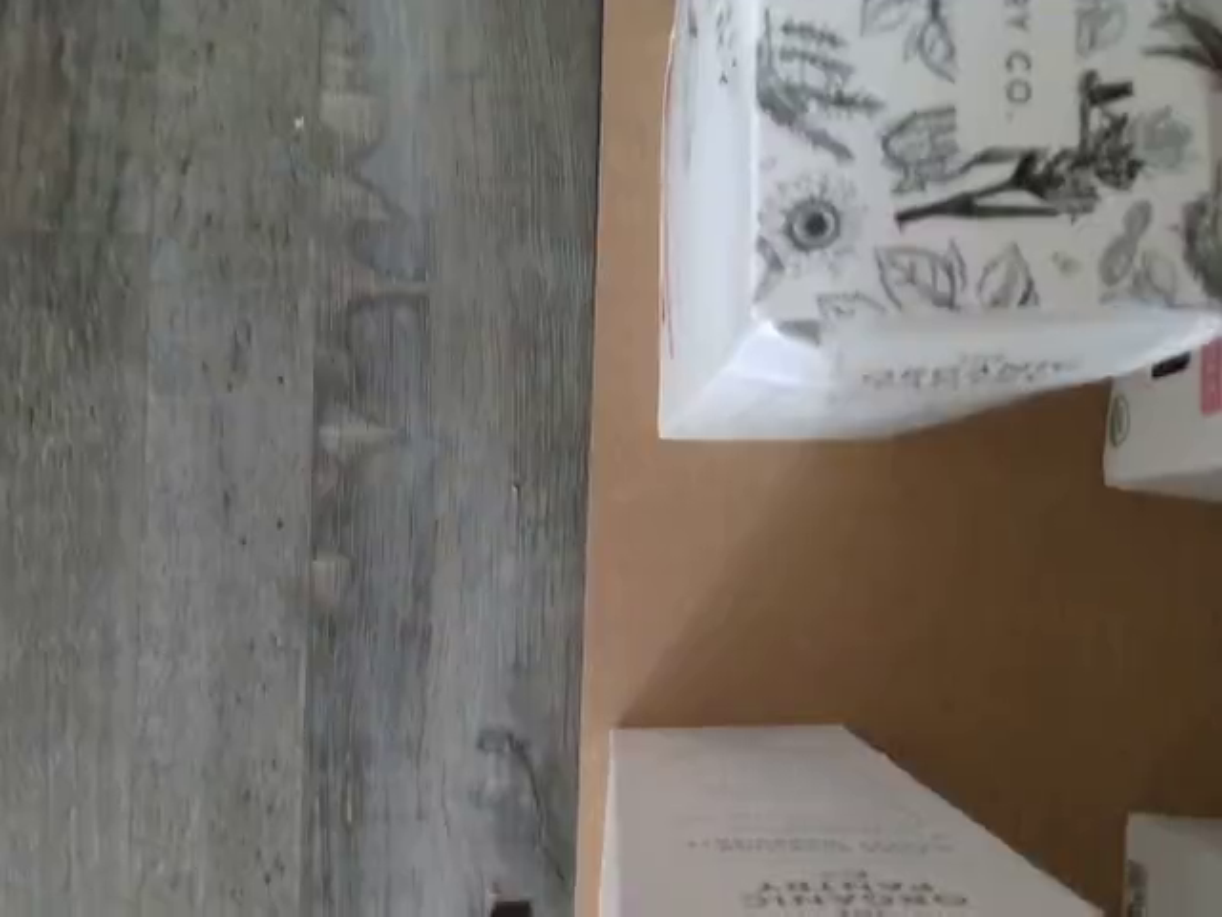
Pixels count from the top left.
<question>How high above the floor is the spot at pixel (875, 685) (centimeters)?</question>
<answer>Its height is 7.5 cm.</answer>
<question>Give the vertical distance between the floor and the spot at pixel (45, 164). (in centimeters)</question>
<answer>Its height is 0.0 cm.</answer>
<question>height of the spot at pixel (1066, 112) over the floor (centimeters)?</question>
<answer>It's 25.9 cm up.</answer>
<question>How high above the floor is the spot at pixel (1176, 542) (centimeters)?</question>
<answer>It's 8.1 cm up.</answer>
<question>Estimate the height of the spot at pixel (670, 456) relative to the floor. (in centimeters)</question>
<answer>It's 7.1 cm up.</answer>
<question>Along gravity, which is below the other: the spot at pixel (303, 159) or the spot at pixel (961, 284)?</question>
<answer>The spot at pixel (303, 159) is lower.</answer>
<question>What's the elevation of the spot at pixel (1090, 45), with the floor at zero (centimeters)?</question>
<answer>Its height is 25.9 cm.</answer>
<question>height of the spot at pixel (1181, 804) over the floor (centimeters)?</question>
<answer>It's 8.2 cm up.</answer>
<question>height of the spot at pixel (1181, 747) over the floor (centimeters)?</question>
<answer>Its height is 8.1 cm.</answer>
